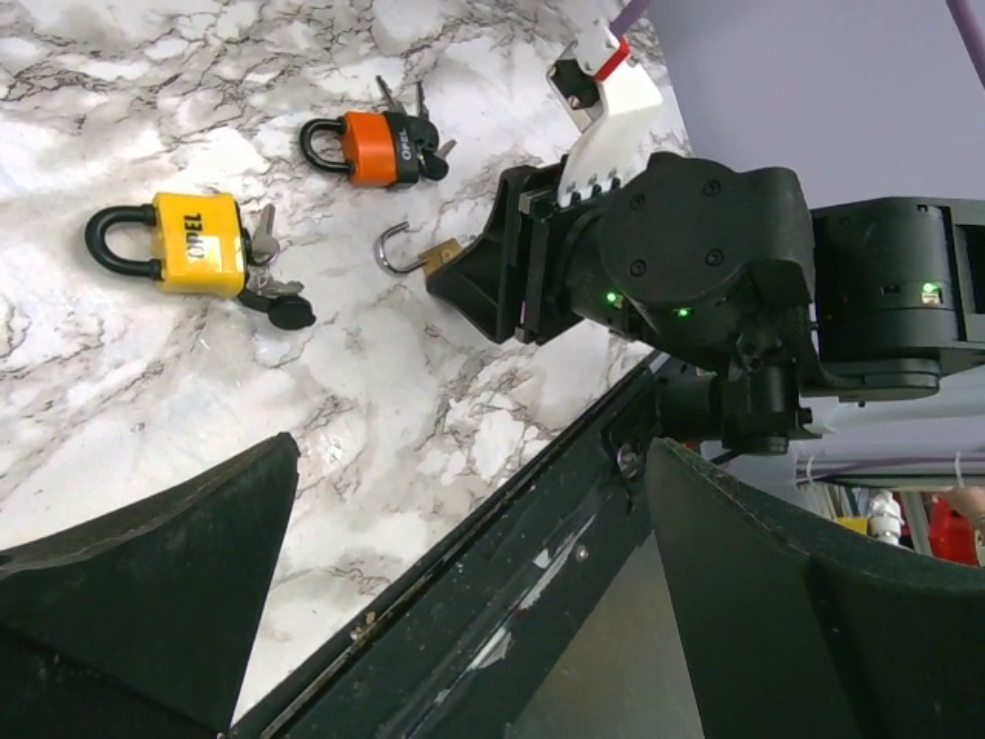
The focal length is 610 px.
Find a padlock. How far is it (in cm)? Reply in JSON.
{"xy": [203, 250], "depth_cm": 28.0}
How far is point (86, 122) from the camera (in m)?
0.277
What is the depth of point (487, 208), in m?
0.459
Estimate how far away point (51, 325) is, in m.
0.259
